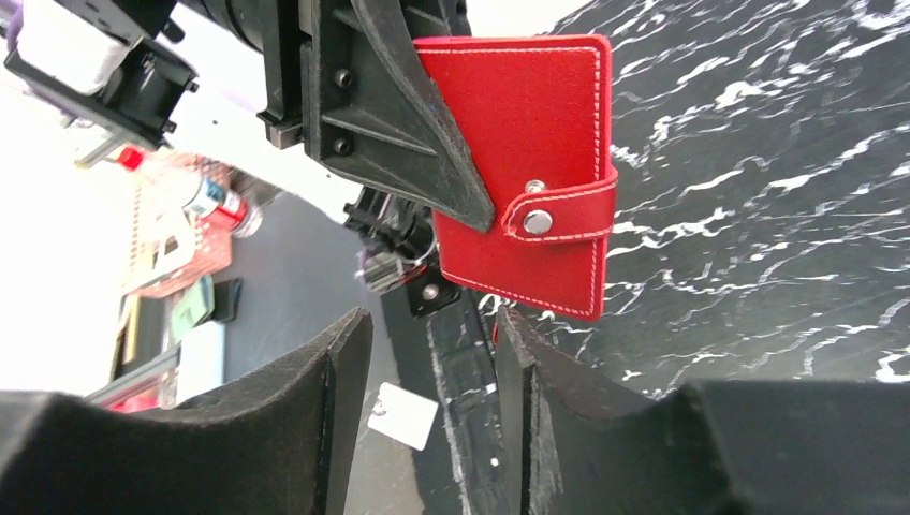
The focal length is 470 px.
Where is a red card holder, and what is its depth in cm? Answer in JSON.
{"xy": [538, 129], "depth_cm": 15.4}
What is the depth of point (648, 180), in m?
0.520
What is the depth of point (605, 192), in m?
0.153
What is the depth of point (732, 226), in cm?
46.1
